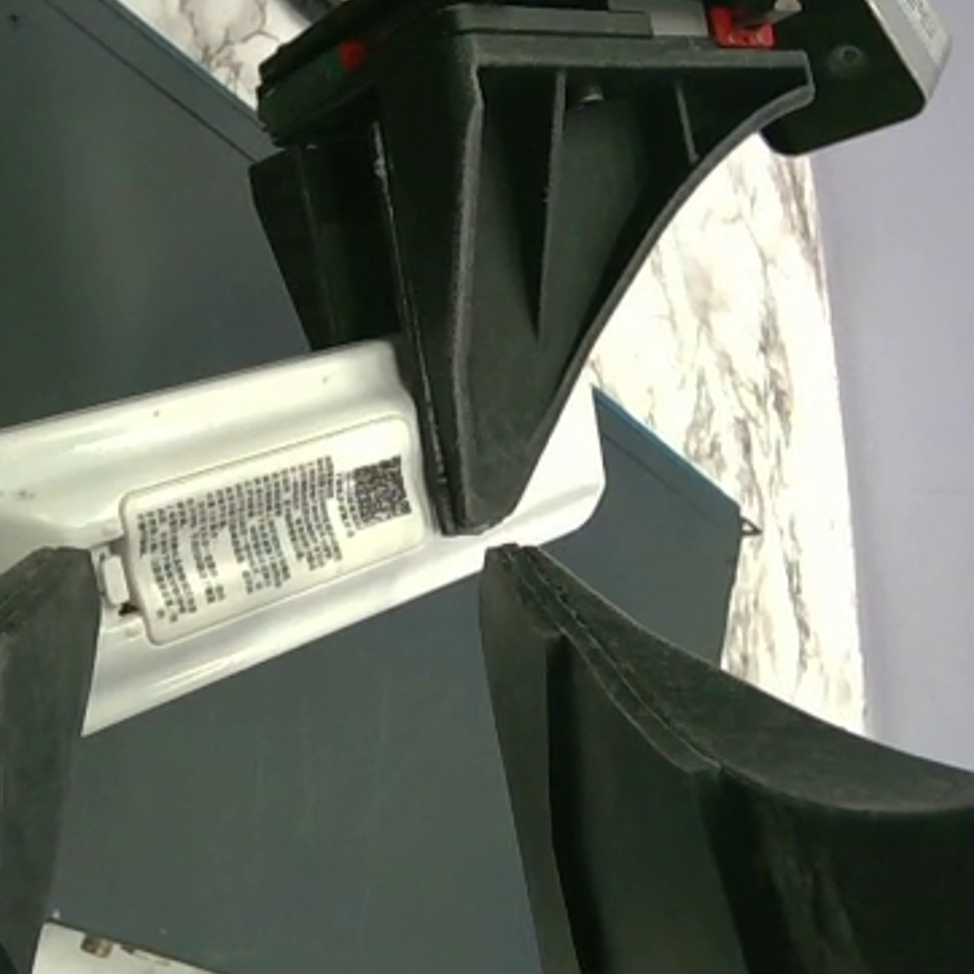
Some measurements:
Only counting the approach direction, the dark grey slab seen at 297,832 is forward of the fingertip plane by 47 millimetres.
